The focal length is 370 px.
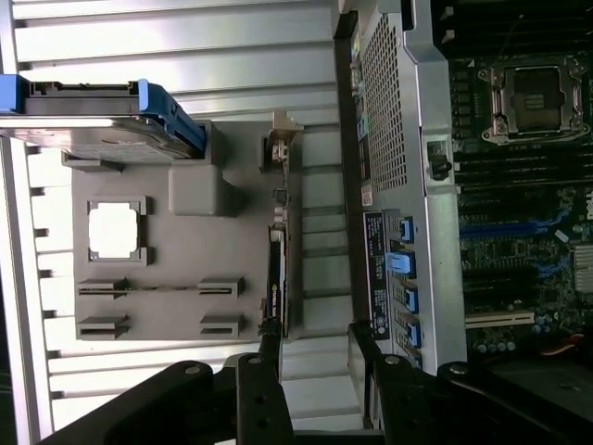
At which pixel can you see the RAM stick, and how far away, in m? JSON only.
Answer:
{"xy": [158, 288], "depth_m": 0.337}

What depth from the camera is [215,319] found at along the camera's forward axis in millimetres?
338

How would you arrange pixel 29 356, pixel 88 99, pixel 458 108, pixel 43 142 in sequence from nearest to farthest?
pixel 88 99, pixel 43 142, pixel 458 108, pixel 29 356

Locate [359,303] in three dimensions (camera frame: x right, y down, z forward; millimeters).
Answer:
(60, 72, 343)

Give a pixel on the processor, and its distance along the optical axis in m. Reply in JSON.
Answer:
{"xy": [116, 231], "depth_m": 0.330}

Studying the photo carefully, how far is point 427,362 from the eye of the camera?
0.200 m

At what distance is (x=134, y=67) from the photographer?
348mm

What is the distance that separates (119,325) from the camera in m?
0.339

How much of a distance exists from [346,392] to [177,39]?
38.2 centimetres

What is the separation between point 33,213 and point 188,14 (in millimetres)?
244

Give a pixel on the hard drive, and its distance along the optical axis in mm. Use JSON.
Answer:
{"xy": [103, 115], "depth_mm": 196}

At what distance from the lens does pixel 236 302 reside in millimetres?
349

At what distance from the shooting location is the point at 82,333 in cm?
32.4

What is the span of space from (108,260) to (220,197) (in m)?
0.181

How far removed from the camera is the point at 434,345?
7.47 inches

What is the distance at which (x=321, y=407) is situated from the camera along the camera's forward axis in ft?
1.187

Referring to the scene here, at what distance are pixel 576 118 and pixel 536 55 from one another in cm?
6.9

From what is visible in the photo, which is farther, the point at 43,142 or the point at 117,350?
the point at 117,350

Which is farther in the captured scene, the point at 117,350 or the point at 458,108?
the point at 117,350

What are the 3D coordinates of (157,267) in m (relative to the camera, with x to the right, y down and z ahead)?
(-0.132, 0.039, 0.347)
